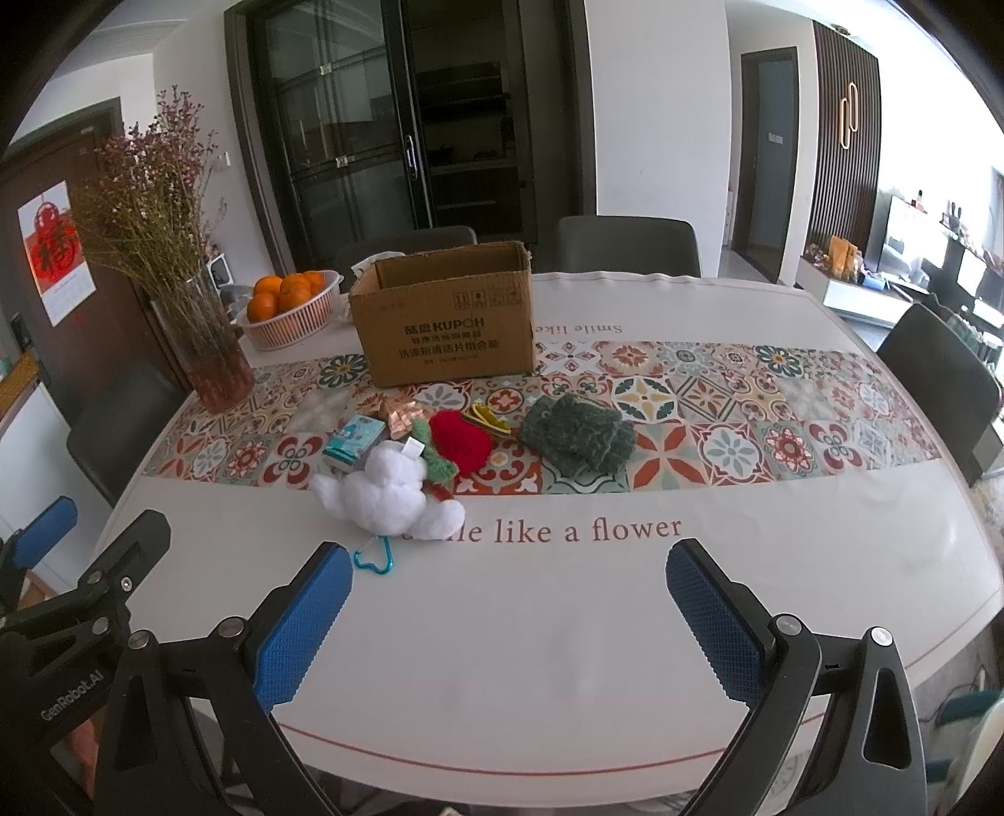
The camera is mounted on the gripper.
What size is the red fuzzy toy @ (458, 440) along its longest edge? Round it. Tell me briefly.
Answer: I'd guess 7 cm.
Order the brown cardboard box @ (447, 312) and the white plush @ (381, 497) by distance to the camera: which is closest? Tell me briefly.
Answer: Should be the white plush.
Depth estimate for the red fuzzy toy @ (458, 440), please. Round it. Tell me briefly.
Answer: Depth: 39 cm.
Looking at the picture, what's the actual width of the red fuzzy toy @ (458, 440)? Round it. Tell me briefly.
Answer: The red fuzzy toy @ (458, 440): about 5 cm.
